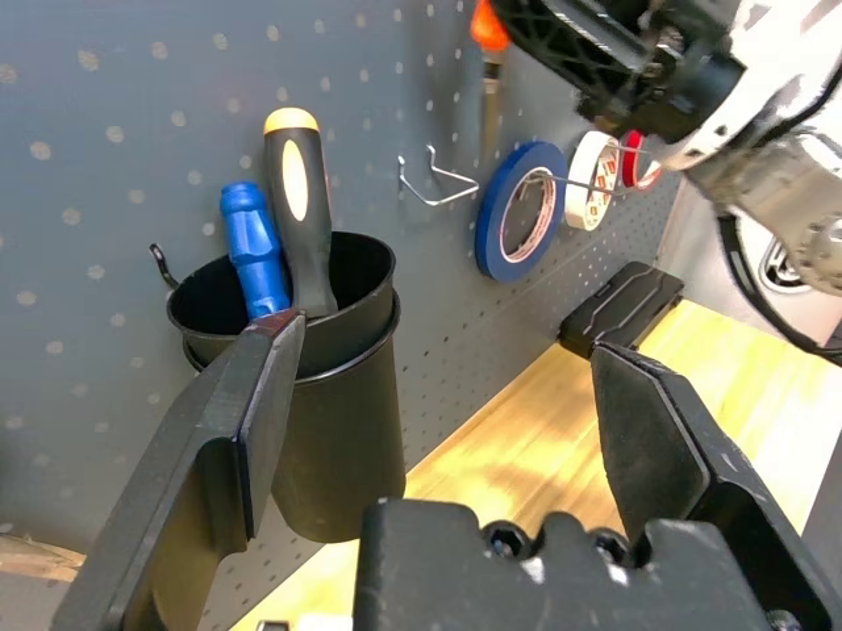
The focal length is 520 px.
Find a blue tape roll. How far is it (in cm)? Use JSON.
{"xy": [536, 158], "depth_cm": 40.0}
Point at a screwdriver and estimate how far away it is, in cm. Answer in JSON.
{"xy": [490, 33], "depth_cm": 25.3}
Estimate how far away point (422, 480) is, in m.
0.488
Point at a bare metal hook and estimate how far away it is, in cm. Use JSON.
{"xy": [401, 163], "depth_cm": 30.9}
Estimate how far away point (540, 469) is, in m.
0.494
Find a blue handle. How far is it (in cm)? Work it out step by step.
Location: (253, 239)
Edge pixels: (229, 255), (278, 240)
Apparent span = √((278 − 229)² + (255 − 240)²) = 51 px
Actual span ≈ 2.1 cm
Distance from the camera = focal length × actual span / apparent span = 520 × 2.1 / 51 = 21.4 cm
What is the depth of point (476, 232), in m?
0.392
